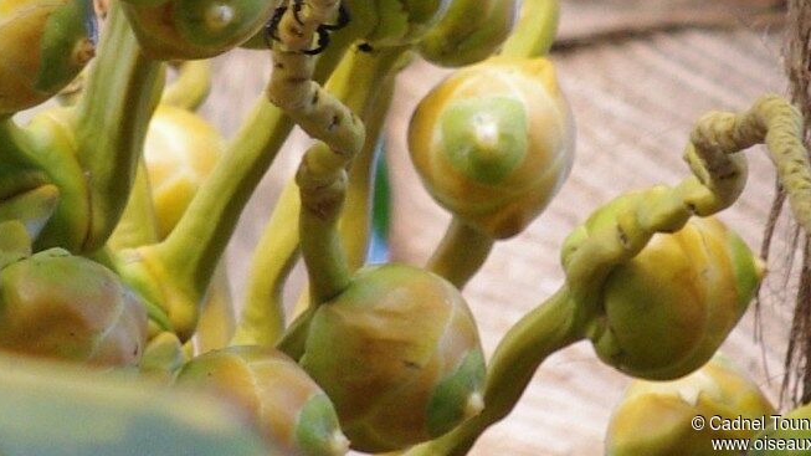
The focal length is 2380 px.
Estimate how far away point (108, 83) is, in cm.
54.3
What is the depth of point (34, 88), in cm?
49.8
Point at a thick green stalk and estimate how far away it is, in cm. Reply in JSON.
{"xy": [227, 194], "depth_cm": 55.5}
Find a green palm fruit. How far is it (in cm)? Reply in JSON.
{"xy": [57, 312], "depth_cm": 49.0}
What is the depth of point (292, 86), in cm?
48.0
